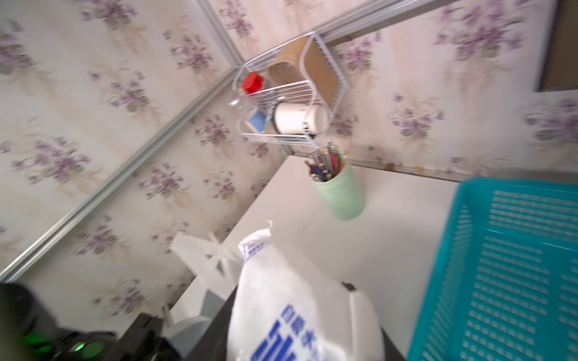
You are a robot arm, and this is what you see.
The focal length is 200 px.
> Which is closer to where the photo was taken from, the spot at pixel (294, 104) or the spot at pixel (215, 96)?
The spot at pixel (294, 104).
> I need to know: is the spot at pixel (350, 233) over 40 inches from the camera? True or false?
False.
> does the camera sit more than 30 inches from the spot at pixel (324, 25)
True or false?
False.
